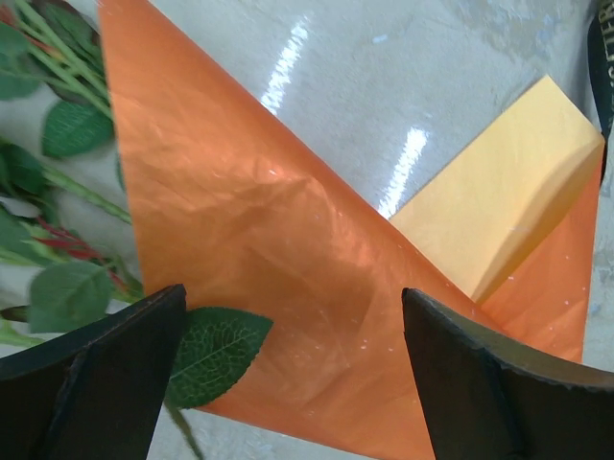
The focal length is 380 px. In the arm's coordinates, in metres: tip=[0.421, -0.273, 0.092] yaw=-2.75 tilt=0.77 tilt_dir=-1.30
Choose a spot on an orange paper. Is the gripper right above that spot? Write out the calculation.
Orange paper: pixel (246, 220)
Going straight down, the gripper lands at: (290, 286)
Offset right in the image ~ -0.019 m
Offset up in the image ~ 0.028 m
Image right, in the arm's axes = (cos(yaw), sin(yaw)) = (cos(-2.75), sin(-2.75)) = (-0.924, -0.382)
Image up, in the arm's axes = (-sin(yaw), cos(yaw)) = (0.382, -0.924)
Move = offset right * image right + offset up * image up = -0.019 * (-0.924, -0.382) + 0.028 * (0.382, -0.924) = (0.028, -0.019) m
Target = tip + move = (0.421, -0.273) + (0.028, -0.019) = (0.449, -0.292) m
Distance to move = sqrt(0.028**2 + (-0.019)**2) = 0.034 m
Lined up (within 0.02 m)? 0.034 >= 0.02, so no
